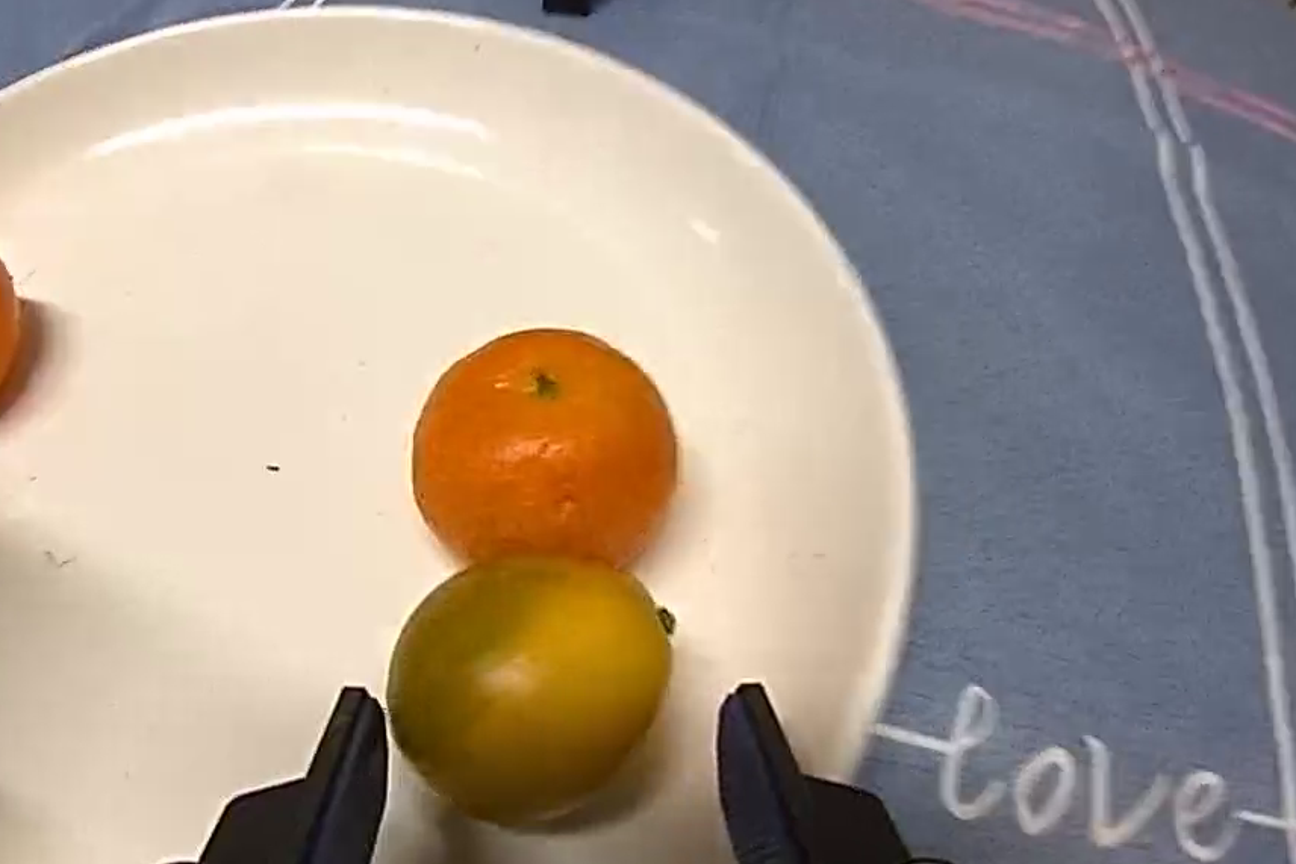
Prompt: To get to the white oval plate located at (255, 229) in this view, which way must the yellow-green round fruit located at (524, 680) slide, left or right?
Response: left

Prompt: How must the white oval plate located at (255, 229) translate in the camera frame (left/right, up/down, forward/back) to arrive where the soft blue cloth located at (1264, 550) is? [cm] Use signs: + is left and up and forward.
Response: (-23.7, -7.6, -3.9)

Prompt: The yellow-green round fruit located at (524, 680) is staying where it is; to get the white oval plate located at (255, 229) there, must it go farther from the camera or closer to it?
Response: closer

Prompt: Do you think the yellow-green round fruit located at (524, 680) is too wide for the gripper fingers if they open to 1.5 cm?
Response: Yep.

Prompt: To get the white oval plate located at (255, 229) to the yellow-green round fruit located at (524, 680), which way does it have to go in the frame: down or up?
Response: down

